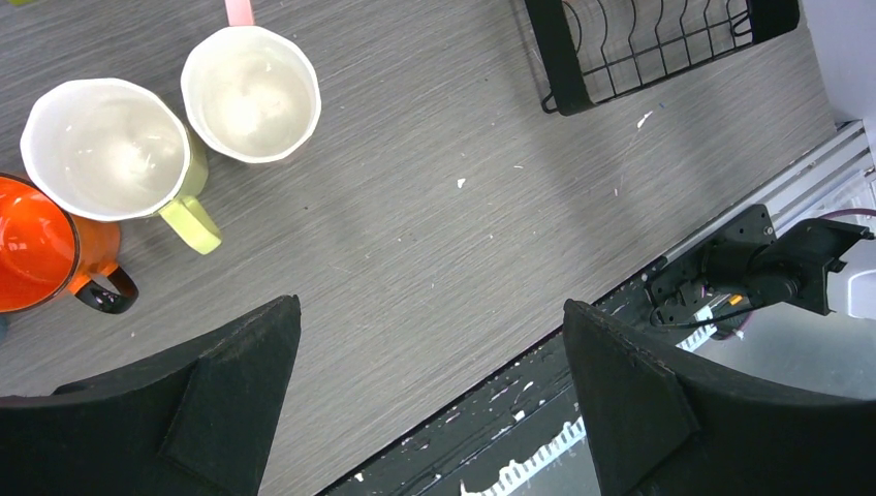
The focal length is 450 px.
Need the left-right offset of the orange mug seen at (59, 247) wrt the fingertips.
left 289 mm

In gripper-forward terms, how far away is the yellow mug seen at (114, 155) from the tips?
roughly 139 mm

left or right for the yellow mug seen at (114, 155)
left

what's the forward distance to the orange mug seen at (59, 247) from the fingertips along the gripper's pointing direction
roughly 138 mm

